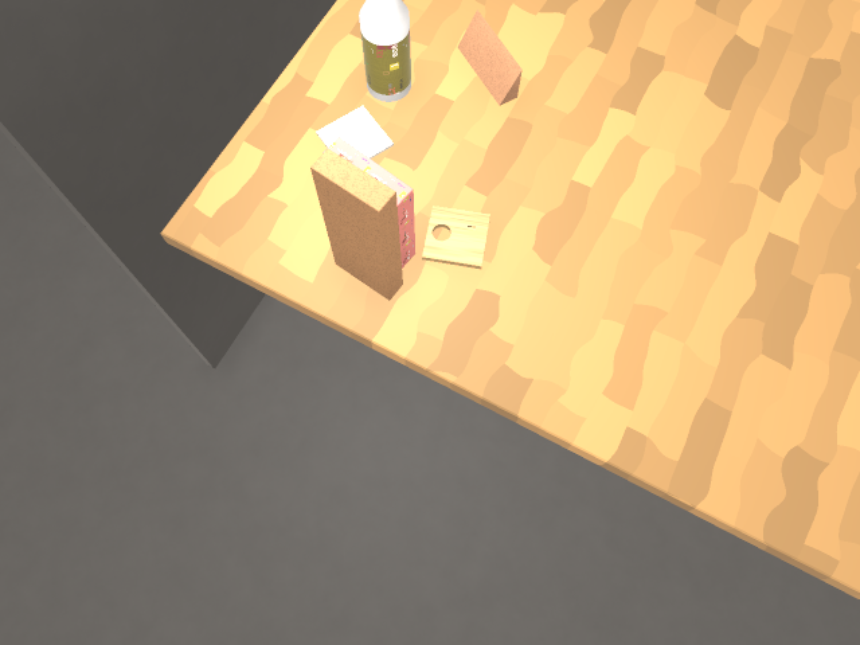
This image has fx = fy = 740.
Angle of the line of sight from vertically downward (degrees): 22 degrees
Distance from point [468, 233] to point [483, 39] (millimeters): 296 millimeters
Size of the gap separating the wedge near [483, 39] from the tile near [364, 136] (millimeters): 164 millimeters
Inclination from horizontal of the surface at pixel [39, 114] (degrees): 90 degrees
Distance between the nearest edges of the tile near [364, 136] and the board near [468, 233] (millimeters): 113 millimeters
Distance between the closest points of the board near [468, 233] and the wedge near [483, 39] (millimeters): 182 millimeters
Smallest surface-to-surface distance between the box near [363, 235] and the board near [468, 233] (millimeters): 43 millimeters
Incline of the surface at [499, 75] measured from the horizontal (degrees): 63 degrees
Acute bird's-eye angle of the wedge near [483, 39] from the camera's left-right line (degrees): 61 degrees
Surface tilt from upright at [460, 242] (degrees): 90 degrees
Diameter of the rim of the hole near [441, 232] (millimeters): 25 millimeters
